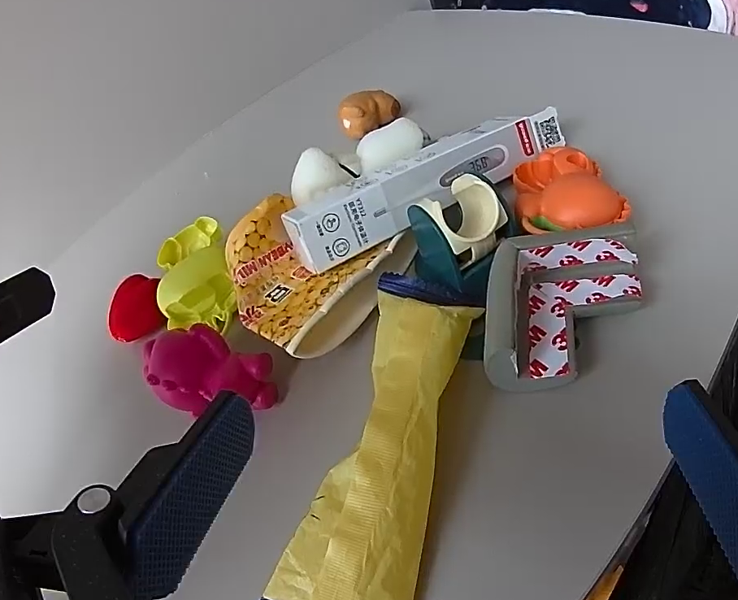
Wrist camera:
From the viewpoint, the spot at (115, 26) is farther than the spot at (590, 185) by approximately 18 cm.
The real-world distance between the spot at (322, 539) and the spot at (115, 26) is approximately 47 cm.
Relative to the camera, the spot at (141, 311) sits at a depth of 28 cm.
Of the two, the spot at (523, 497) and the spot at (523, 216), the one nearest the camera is the spot at (523, 497).
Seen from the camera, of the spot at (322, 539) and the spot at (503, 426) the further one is the spot at (503, 426).
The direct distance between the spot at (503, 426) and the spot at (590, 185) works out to 11 cm.
